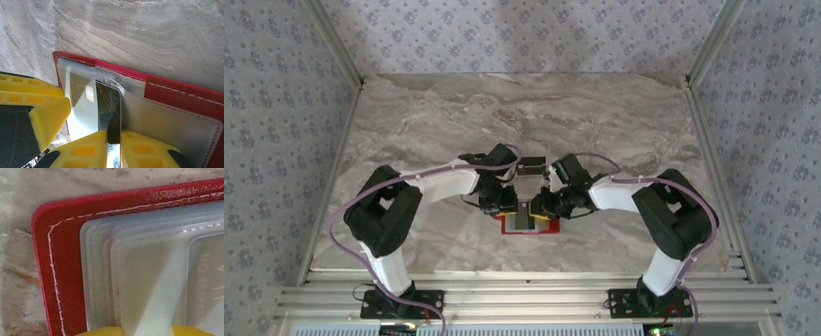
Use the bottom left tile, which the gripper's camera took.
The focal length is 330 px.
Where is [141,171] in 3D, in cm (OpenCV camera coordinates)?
(0.7, -1.9, 7.9)

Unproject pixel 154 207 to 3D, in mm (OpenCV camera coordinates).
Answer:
(11, -11, 83)

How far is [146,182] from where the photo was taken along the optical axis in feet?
0.265

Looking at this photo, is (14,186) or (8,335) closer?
(14,186)

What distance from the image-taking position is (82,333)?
0.282 ft

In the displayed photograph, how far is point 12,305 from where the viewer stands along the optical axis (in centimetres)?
9.0

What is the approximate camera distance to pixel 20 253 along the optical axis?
82mm

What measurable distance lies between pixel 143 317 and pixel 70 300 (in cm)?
1.9

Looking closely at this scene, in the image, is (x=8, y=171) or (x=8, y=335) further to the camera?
(x=8, y=335)

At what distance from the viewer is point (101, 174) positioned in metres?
0.077

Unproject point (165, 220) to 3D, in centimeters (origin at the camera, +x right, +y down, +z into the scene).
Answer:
(1.3, -0.8, 7.9)

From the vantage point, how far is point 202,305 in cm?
9.2

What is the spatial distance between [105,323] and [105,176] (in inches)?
1.51

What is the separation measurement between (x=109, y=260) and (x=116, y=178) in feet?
0.064

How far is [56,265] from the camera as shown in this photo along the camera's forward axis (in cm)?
8.2

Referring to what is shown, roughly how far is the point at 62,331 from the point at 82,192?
0.038m

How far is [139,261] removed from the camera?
0.080 metres

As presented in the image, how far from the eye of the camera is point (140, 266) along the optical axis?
0.266 feet
